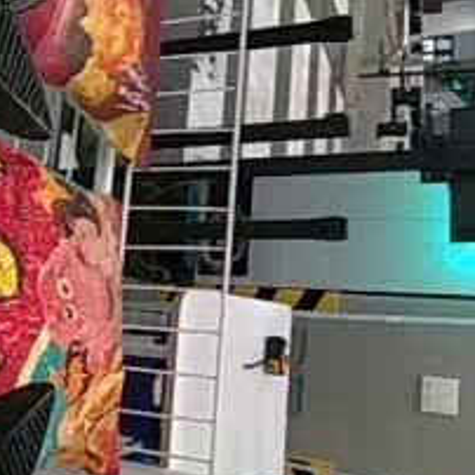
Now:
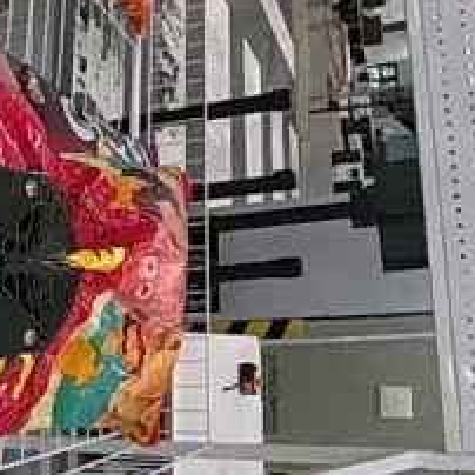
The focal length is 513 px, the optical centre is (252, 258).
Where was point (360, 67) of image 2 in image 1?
[415, 36]
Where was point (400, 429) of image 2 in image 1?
[441, 427]
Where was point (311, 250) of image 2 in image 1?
[362, 209]
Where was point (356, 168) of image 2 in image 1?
[401, 141]
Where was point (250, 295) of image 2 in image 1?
[283, 257]
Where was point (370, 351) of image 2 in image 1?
[415, 335]
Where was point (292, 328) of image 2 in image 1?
[327, 300]
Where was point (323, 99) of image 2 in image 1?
[374, 64]
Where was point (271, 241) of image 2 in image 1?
[316, 194]
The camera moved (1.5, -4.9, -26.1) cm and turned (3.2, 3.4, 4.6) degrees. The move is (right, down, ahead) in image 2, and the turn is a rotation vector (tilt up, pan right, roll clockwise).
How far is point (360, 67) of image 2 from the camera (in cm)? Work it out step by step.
Same point in image 1: (415, 36)
Lens distortion: small
Without the rotation = (415, 36) rotated by (-3.2, -3.4, -4.6) degrees = (362, 62)
Parallax in y = 62 - 67 = -5 px, too small to triangulate
Depth by eye ≈ 793.6 cm
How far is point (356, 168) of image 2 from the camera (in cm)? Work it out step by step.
Same point in image 1: (401, 141)
Lens distortion: small
Without the rotation = (401, 141) rotated by (-3.2, -3.4, -4.6) degrees = (359, 162)
Parallax in y = 162 - 168 = -6 px, too small to triangulate
Depth by eye ≈ 903.4 cm
